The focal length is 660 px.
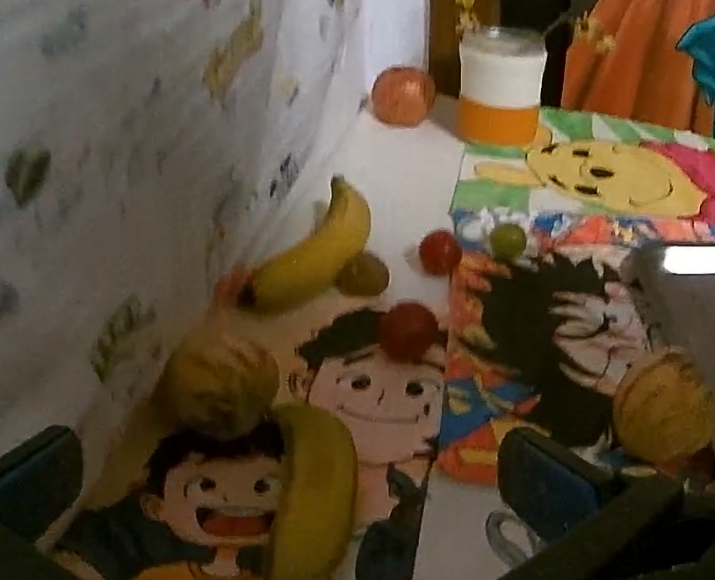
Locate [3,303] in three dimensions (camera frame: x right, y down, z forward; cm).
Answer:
(-9.2, 0.4, 15.2)

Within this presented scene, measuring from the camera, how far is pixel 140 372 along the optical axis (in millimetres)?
233

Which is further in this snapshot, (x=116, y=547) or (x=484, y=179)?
(x=484, y=179)

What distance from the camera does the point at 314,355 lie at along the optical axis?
0.34m

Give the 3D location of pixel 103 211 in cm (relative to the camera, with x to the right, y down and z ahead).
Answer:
(-7.8, -2.4, 19.0)

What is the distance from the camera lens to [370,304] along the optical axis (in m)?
0.38

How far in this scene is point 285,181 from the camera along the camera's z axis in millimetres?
388

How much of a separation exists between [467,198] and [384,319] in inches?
7.94

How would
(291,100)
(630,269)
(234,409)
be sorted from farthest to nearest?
(630,269)
(291,100)
(234,409)

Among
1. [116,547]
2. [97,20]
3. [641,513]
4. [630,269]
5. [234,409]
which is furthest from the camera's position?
[630,269]

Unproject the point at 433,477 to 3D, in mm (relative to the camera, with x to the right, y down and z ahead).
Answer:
(34, 80, 272)

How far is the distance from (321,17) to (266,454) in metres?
0.27

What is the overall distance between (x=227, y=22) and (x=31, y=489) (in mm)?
211

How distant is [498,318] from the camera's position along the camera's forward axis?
37.4 cm

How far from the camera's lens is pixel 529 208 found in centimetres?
49.2

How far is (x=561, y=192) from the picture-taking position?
52.3cm

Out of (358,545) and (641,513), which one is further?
(358,545)

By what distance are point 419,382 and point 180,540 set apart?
0.14 metres

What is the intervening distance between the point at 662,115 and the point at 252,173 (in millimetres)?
728

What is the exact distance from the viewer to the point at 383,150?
58.1 centimetres

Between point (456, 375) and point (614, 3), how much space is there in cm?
67.6

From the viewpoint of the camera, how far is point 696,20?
74.5cm

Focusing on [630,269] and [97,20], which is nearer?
[97,20]
